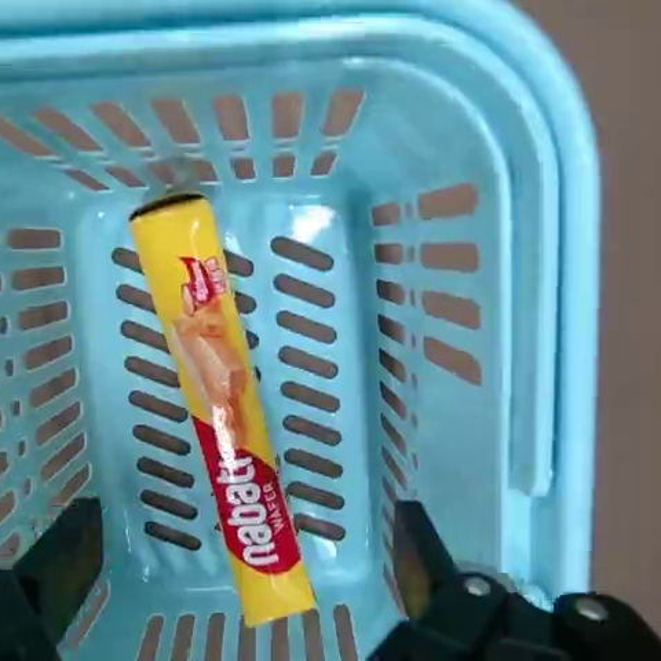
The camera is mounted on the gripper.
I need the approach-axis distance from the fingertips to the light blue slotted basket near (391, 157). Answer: 81 mm
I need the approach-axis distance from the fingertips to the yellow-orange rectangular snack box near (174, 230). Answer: 73 mm
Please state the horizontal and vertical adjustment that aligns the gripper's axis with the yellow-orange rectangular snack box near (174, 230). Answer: left 36 mm, up 86 mm
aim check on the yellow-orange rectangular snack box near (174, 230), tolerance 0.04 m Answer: no
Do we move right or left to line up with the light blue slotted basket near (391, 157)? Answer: right
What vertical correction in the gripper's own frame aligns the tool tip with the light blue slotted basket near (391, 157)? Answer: up 116 mm
